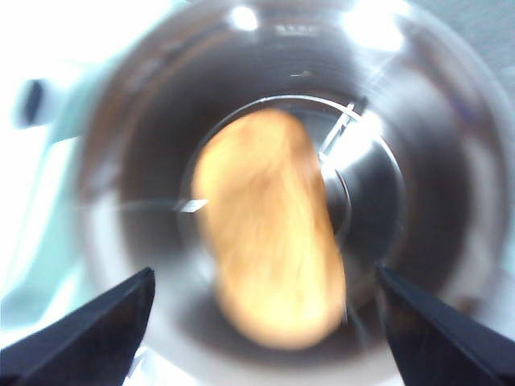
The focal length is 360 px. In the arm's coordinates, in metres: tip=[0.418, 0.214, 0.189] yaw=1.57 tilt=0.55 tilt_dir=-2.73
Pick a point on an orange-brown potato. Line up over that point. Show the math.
Orange-brown potato: at (267, 231)
Where the gripper would land: (274, 275)
Offset right in the image ≈ -0.003 m
Offset up in the image ≈ 0.017 m
Image right, in the arm's axes = (cos(yaw), sin(yaw)) = (cos(1.57), sin(1.57)) = (0.001, 1.000)
Image up, in the arm's axes = (-sin(yaw), cos(yaw)) = (-1.000, 0.001)
Move = offset right * image right + offset up * image up = -0.003 * (0.001, 1.000) + 0.017 * (-1.000, 0.001) = (-0.017, -0.003) m
New position = tip + move = (0.418, 0.214) + (-0.017, -0.003) = (0.401, 0.211) m
Distance to move = sqrt((-0.017)^2 + (-0.003)^2) = 0.017 m
Lined up before moving (within 0.02 m)? 0.017 < 0.02, so yes
